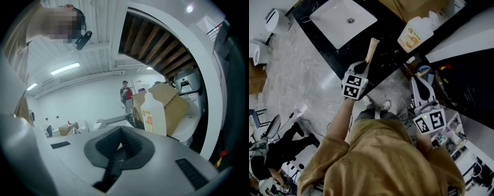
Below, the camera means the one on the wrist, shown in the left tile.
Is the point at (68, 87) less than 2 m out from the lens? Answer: no
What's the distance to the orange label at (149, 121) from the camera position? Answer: 0.22 m
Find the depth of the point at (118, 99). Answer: 2.91 m
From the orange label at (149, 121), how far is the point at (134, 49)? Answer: 2.04 m
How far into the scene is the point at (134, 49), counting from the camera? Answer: 1.47 m
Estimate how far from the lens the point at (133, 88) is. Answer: 3.12 m
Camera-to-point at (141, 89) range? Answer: 1.25 m
